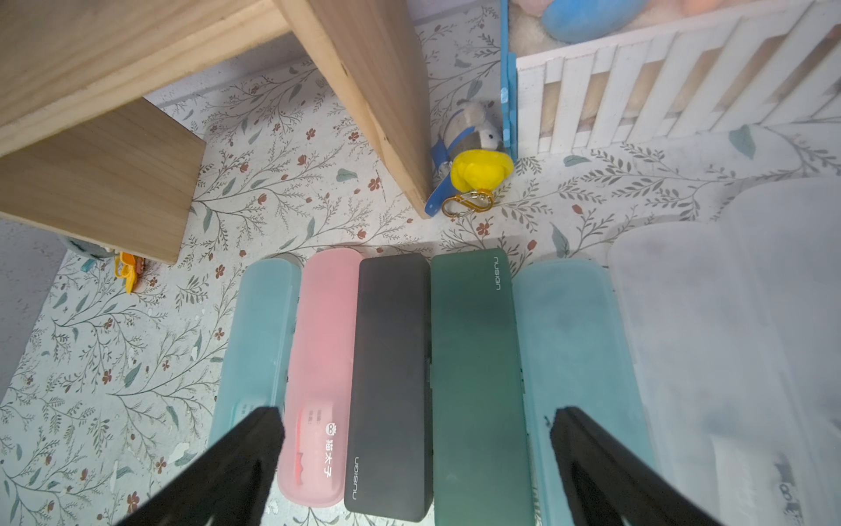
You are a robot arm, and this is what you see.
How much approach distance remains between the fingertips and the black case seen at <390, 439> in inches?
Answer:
3.5 inches
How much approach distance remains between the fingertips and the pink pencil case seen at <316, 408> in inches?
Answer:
4.9 inches
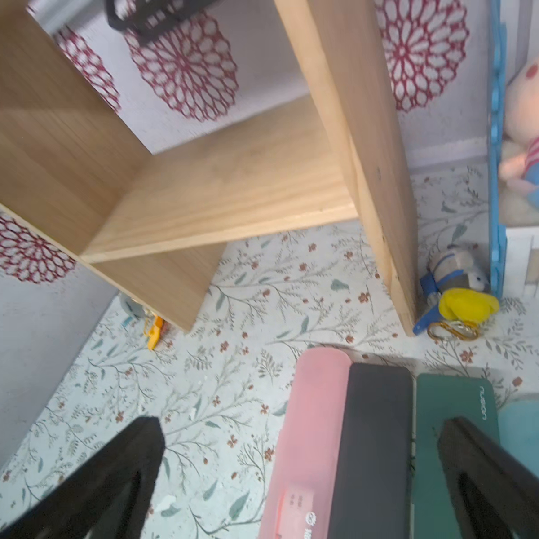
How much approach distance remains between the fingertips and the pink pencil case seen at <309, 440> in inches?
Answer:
6.2 inches
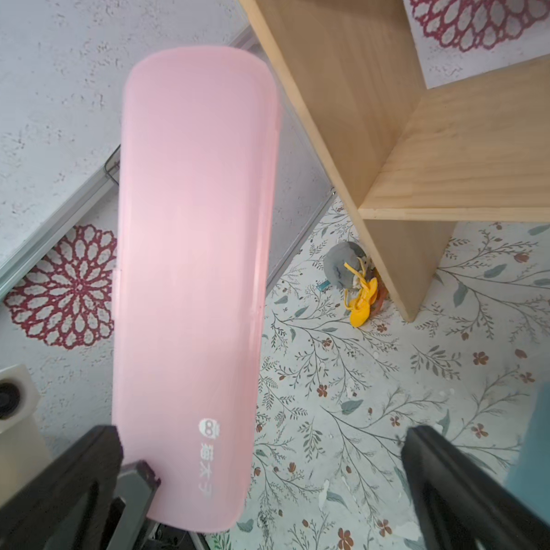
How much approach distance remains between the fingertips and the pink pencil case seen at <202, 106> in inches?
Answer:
3.5 inches
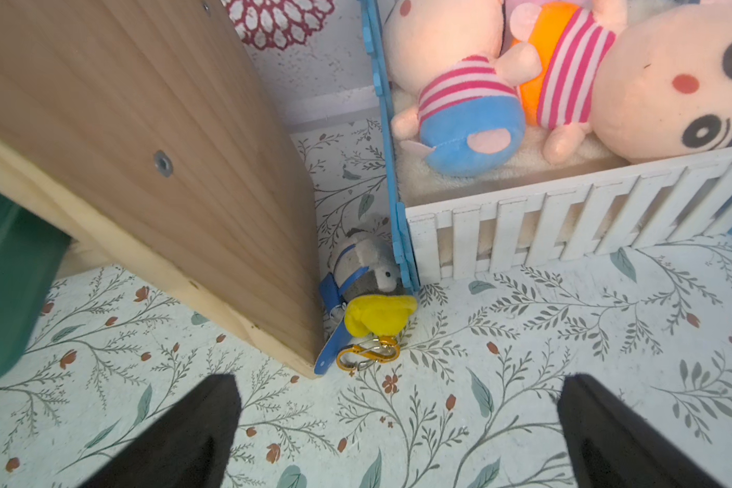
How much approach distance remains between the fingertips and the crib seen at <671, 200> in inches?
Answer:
6.4 inches
